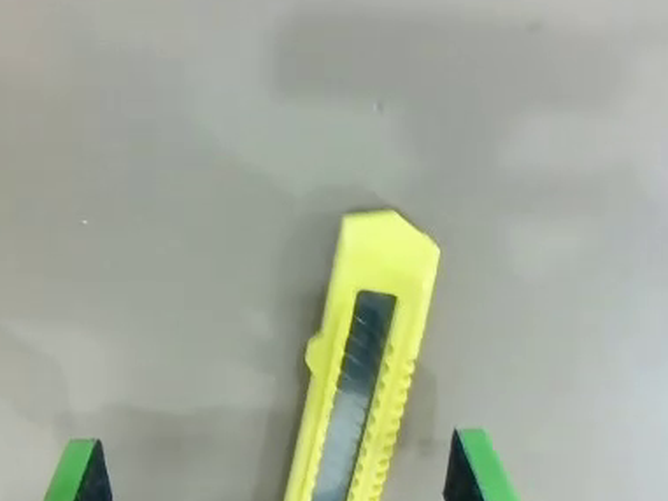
the utility knife seen at (365, 395) depth value (cm)	14.9
estimated depth of pixel (321, 11) (cm)	13.1
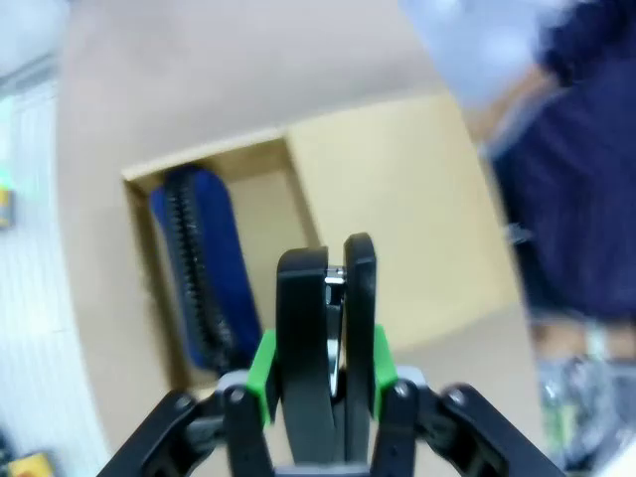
the black stapler seen at (328, 298) depth value (cm)	12.6
estimated depth of pixel (500, 199) (cm)	58.8
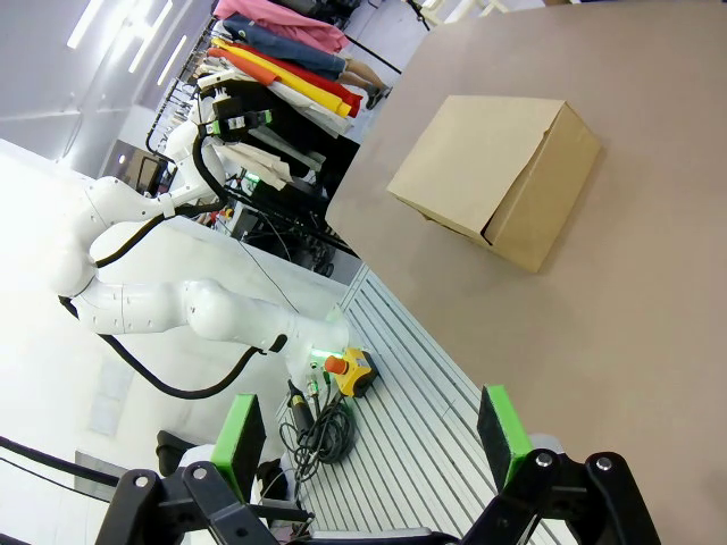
the emergency-stop button seen at (342, 366) depth value (cm)	85.4
estimated depth of pixel (58, 133) (cm)	294.5
